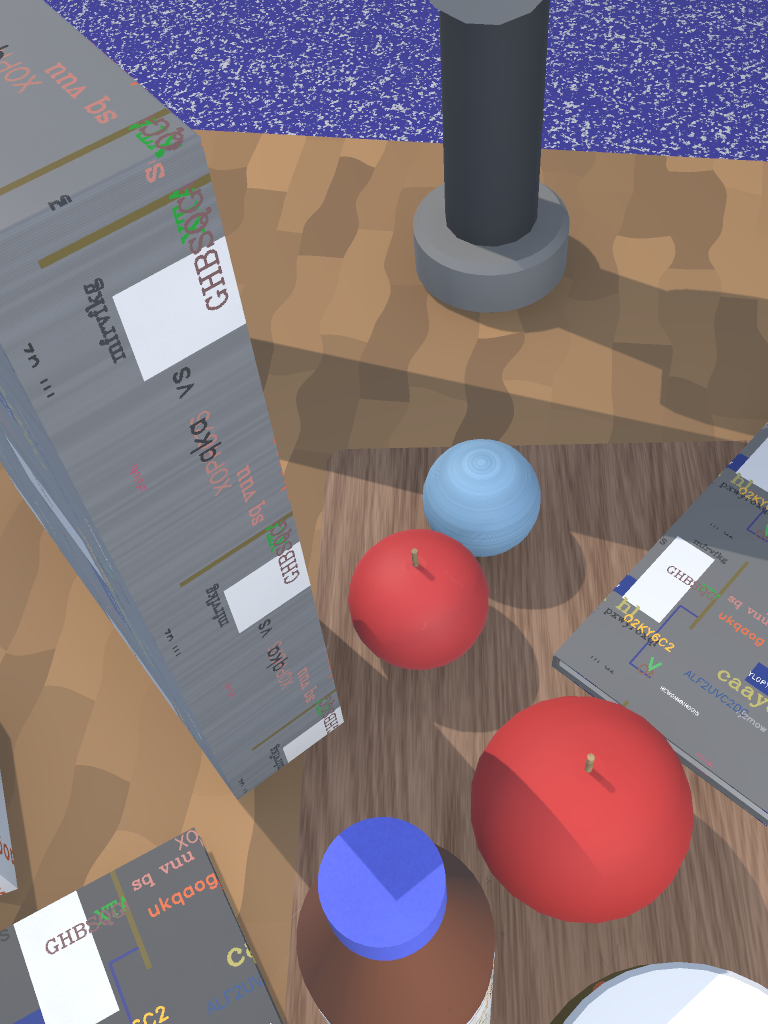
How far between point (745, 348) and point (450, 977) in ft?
1.292

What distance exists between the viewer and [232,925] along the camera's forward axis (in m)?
0.398

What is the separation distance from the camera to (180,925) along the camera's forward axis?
399mm

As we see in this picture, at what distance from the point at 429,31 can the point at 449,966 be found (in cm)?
186.0

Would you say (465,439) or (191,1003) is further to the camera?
(465,439)

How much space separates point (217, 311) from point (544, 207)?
373mm

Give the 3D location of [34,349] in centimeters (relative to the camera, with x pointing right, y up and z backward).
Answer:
(-7.4, 3.4, -22.5)

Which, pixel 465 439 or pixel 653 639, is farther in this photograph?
pixel 465 439

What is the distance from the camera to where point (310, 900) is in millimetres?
289

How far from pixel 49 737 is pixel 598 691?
23.6cm

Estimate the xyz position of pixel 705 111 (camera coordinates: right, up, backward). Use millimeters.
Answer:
(507, 632, -1680)

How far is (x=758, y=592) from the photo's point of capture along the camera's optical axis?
46.3 centimetres

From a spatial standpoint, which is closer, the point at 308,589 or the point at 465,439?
the point at 308,589

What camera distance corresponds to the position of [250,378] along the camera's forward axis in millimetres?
274

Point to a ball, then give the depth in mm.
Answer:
(482, 496), 456 mm

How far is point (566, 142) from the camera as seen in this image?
5.448 ft

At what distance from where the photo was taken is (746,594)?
46.2 cm

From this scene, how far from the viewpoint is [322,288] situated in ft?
1.993
